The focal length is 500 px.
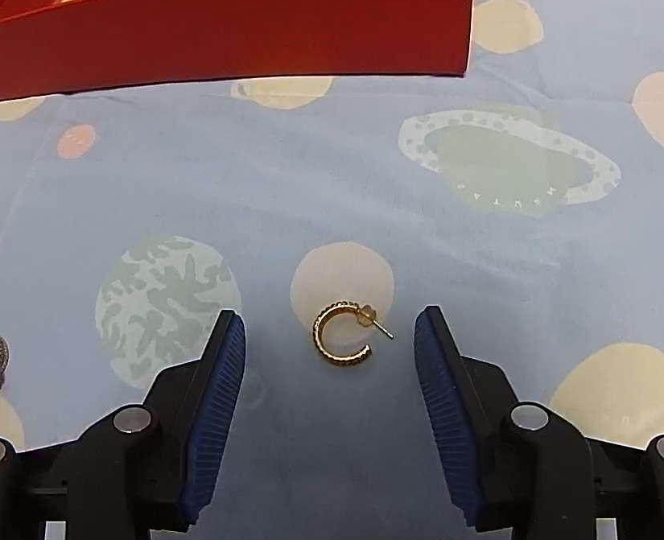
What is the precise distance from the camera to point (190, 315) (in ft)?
0.476

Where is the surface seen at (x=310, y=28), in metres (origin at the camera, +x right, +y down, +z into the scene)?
(-0.007, -0.080, 0.152)

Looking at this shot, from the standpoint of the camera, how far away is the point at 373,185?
0.154 m

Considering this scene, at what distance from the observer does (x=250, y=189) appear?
0.525 ft

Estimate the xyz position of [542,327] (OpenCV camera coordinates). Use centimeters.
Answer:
(5.7, 1.7, 12.8)

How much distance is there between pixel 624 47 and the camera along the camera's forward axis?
0.162 meters

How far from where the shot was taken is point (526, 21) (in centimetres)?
17.3

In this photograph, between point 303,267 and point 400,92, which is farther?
point 400,92

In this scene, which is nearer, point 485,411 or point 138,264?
point 485,411

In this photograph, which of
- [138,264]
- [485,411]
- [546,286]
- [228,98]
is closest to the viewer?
[485,411]

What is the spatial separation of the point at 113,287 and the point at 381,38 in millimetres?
122

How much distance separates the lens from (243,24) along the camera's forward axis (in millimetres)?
153

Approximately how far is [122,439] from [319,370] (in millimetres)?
66

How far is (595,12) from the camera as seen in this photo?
0.561ft

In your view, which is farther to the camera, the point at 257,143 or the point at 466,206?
the point at 257,143

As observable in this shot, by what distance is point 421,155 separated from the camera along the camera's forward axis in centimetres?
15.5

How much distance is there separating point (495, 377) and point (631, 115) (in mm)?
118

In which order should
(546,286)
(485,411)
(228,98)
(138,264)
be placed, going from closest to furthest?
(485,411) → (546,286) → (138,264) → (228,98)

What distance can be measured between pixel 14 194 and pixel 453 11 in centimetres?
18.4

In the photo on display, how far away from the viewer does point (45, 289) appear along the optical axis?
0.157m

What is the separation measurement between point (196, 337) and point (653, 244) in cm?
14.0

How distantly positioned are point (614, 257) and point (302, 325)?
9.3cm

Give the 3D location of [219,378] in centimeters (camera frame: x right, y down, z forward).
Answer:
(-2.3, 2.3, 10.2)
